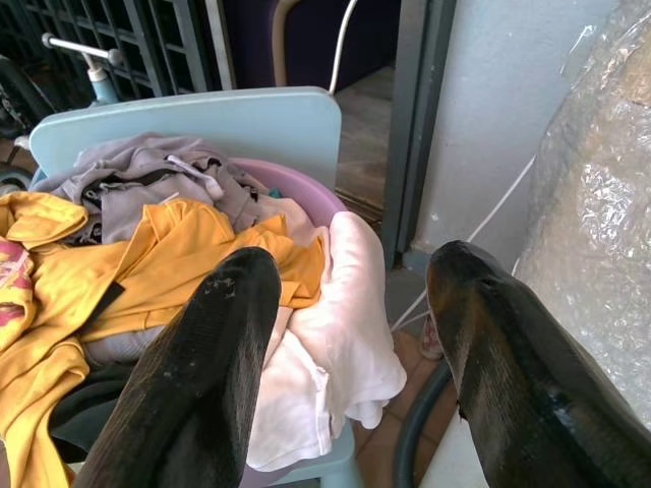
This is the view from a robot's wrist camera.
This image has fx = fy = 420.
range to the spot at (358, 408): 0.36 m
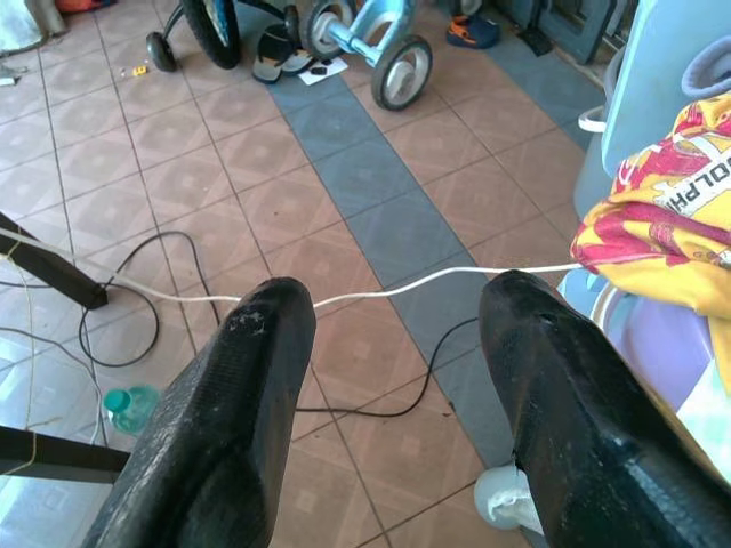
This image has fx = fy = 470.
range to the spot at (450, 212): 1.01 m
